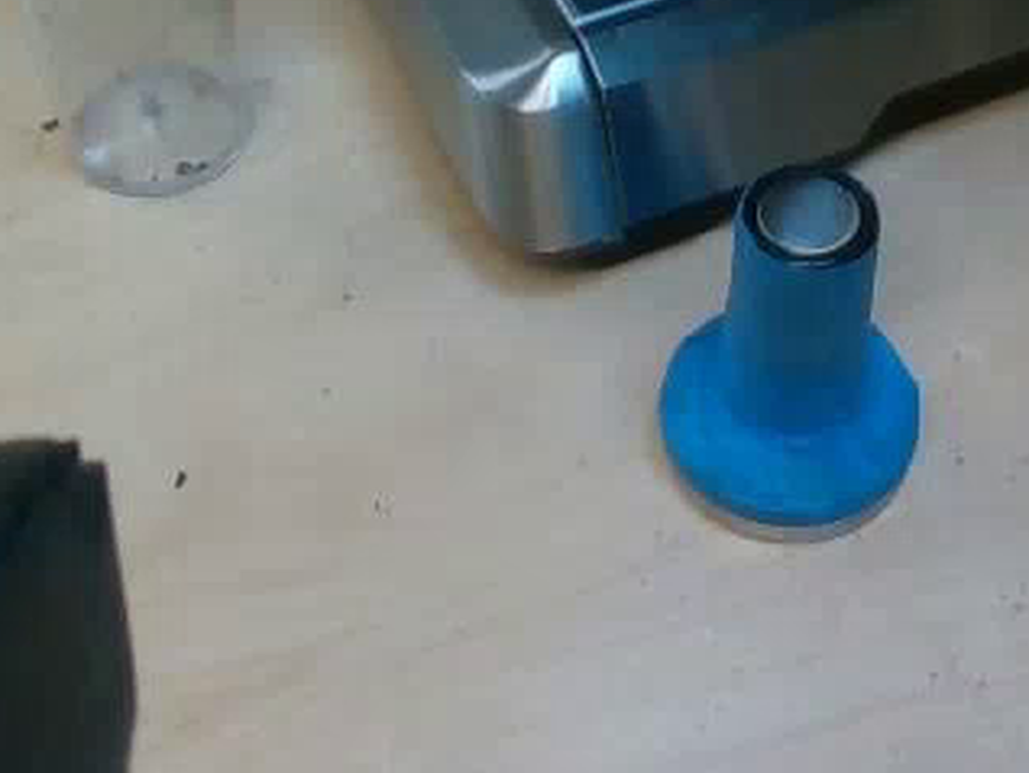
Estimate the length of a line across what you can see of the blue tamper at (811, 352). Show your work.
True size ≈ 4.4 cm
Endpoints: (674, 352), (897, 352)
Size in pixels = 897 - 674 = 223 px
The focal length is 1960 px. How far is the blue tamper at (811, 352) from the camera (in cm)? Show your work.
Distance from the camera = focal length × true size / size in pixels = 1960 × 4.4 / 223 = 38.7 cm
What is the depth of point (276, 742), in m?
0.35
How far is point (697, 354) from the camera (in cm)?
38.4
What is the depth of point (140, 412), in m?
0.40
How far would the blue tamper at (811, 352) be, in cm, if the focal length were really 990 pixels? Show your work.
Distance from the camera = focal length × true size / size in pixels = 990 × 4.4 / 223 = 19.5 cm
